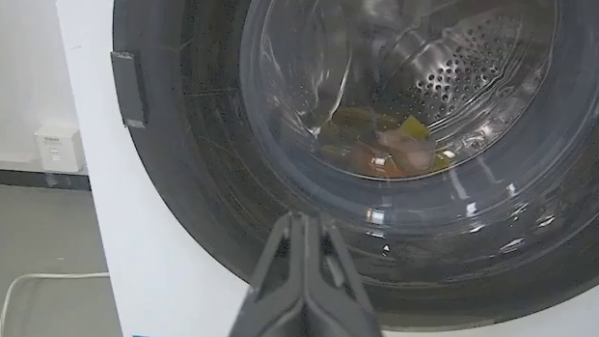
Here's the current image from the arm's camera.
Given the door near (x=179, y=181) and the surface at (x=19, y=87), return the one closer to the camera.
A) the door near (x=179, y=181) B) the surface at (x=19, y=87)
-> A
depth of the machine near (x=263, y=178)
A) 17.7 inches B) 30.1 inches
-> A
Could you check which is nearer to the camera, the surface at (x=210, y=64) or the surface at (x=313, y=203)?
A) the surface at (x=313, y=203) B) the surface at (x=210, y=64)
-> B
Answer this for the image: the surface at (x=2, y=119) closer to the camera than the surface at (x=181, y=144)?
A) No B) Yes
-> A
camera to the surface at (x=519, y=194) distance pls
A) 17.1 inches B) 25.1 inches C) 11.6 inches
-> A
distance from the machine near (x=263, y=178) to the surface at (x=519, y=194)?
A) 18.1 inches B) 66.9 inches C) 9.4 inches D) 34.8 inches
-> C
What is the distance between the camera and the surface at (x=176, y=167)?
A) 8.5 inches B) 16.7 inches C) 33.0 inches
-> B
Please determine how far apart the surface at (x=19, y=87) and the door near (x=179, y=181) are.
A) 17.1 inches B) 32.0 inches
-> B
